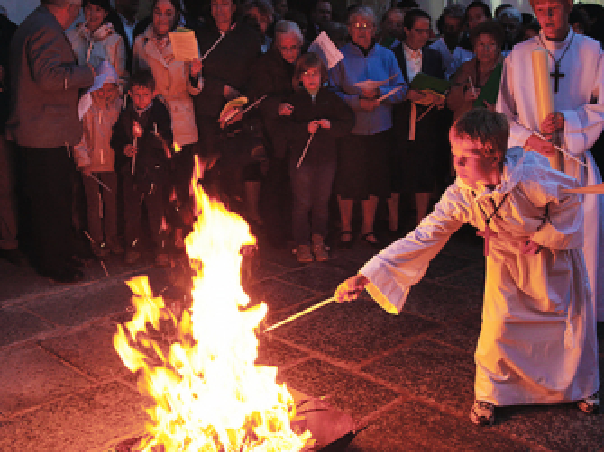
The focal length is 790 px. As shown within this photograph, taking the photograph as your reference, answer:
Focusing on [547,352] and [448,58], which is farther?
[448,58]

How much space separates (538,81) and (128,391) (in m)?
2.84

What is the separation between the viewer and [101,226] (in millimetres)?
6865

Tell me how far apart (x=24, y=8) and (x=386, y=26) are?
11.8 feet

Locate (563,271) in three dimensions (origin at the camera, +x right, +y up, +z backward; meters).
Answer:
(1.27, -0.22, -3.89)

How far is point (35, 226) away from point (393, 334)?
118 inches

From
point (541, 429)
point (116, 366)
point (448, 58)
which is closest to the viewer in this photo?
point (541, 429)

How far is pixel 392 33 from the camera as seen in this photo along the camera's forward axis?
311 inches

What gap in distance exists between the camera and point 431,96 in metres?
7.11

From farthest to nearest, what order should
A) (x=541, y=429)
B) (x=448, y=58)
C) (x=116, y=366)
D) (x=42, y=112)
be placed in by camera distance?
(x=448, y=58)
(x=42, y=112)
(x=116, y=366)
(x=541, y=429)

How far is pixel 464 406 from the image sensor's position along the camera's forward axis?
4.10 metres

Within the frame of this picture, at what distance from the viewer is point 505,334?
3.92 m

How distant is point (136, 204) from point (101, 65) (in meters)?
1.17

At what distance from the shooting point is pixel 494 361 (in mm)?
3949

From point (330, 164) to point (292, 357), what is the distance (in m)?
2.67

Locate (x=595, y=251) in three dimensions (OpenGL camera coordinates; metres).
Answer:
(1.83, -0.16, -4.96)

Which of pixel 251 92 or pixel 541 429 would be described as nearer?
pixel 541 429

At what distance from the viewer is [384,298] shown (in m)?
3.51

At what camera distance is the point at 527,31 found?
7646 mm

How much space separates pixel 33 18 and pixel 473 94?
12.1 ft

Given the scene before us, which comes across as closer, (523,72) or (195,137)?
(523,72)

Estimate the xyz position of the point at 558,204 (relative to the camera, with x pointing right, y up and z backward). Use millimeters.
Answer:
(1198, 101, -3734)

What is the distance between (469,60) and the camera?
294 inches
